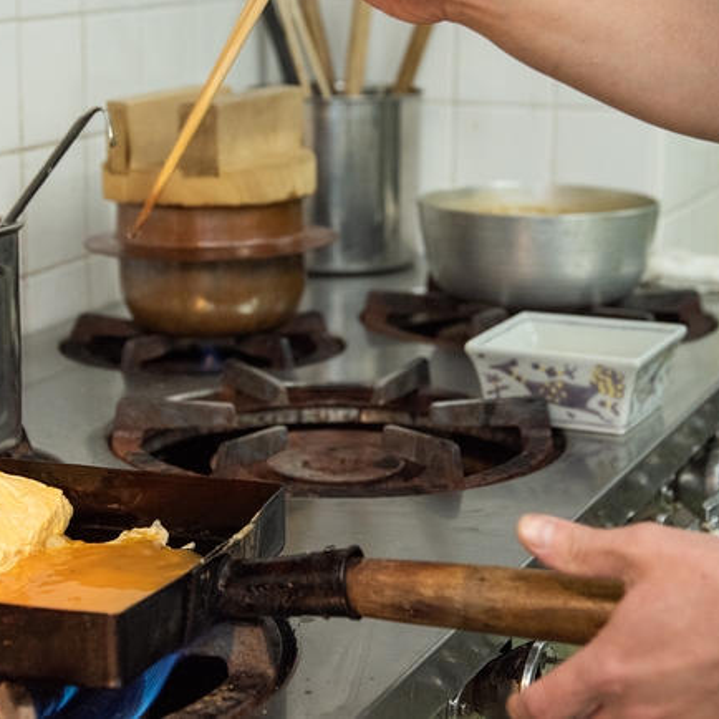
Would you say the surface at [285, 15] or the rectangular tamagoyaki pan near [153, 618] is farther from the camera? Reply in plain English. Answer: Farther: the surface at [285, 15]
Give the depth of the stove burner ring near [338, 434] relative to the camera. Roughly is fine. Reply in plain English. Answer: I'd estimate 1.4m.
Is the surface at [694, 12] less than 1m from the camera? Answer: No.
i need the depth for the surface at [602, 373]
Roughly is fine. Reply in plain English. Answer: It's 1.4m away.
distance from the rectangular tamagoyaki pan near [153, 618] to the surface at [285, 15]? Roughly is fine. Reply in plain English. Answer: Approximately 0.9m.
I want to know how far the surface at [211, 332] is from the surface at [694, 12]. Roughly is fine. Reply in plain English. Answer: Just about 0.5m.
